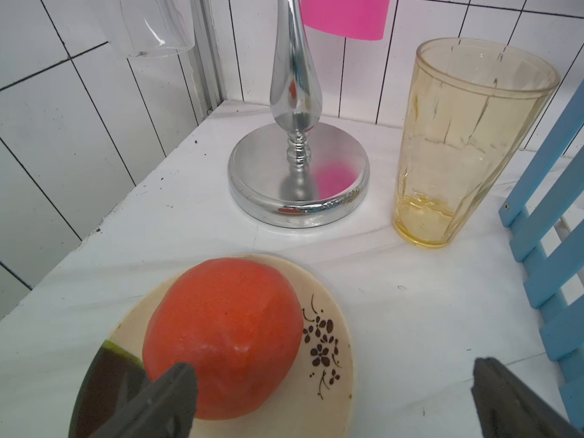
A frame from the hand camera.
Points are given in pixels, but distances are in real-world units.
Give an estimate of the distance between the spot at <320, 97> and the spot at <418, 407>. A rough figure will do.
9 in
I want to know how far the spot at <448, 375> is from the spot at <390, 125>. A rough figure will do.
12 in
how far away is the spot at <545, 421> from the camera in this shot
A rough figure will do.
2 in
Which lies at a shorter distance from the camera: the spot at <448, 375> or the spot at <184, 366>?
The spot at <184, 366>
Next, the distance between the spot at <572, 378> and the spot at <545, 421>. A rough figure will do.
7 in
Distance of the spot at <320, 97> from the lens? A rough figure will do.
9 in
